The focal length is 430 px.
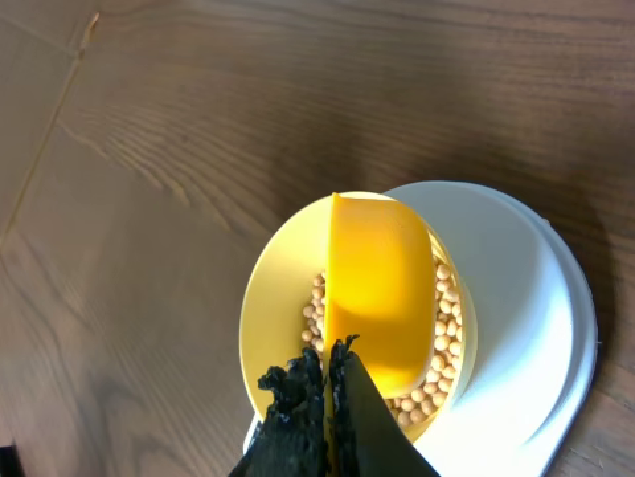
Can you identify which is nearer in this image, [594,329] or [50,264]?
[594,329]

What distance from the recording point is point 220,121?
431 mm

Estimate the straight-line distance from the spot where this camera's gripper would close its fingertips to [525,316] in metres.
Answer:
0.12

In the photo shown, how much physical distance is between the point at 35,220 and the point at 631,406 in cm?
79.4

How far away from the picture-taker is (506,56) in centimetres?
25.9

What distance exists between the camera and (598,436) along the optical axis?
0.618 ft

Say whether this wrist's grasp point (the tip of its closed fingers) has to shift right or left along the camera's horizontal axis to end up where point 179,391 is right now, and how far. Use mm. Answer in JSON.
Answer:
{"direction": "left", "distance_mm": 118}

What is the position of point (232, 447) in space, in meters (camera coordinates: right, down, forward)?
(-0.063, 0.154, 0.317)

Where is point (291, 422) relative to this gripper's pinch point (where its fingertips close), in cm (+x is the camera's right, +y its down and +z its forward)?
(-0.3, -0.4, -2.5)

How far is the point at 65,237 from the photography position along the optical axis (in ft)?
1.97

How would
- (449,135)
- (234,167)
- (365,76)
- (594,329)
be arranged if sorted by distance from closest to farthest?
(594,329), (449,135), (365,76), (234,167)

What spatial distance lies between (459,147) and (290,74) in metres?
0.18

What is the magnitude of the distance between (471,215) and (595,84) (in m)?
0.10

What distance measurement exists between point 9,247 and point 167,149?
18.35 inches

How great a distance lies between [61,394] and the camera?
500 millimetres

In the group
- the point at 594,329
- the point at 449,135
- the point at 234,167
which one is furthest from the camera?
the point at 234,167

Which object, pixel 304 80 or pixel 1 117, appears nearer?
pixel 304 80

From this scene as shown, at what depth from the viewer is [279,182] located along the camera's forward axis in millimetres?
355

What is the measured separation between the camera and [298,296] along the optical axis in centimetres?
24.4

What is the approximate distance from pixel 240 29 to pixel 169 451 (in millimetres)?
412

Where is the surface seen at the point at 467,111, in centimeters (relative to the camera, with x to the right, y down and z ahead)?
(9.3, -7.8, 26.6)

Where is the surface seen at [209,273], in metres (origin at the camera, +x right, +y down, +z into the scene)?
(-0.096, 0.031, 0.383)

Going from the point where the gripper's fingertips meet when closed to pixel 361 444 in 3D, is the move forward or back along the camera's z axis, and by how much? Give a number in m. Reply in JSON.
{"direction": "back", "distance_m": 0.034}

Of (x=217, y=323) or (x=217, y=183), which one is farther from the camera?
(x=217, y=183)

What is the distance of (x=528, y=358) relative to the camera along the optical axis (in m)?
0.18

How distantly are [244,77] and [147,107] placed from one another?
18.5cm

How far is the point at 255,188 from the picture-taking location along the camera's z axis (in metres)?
0.37
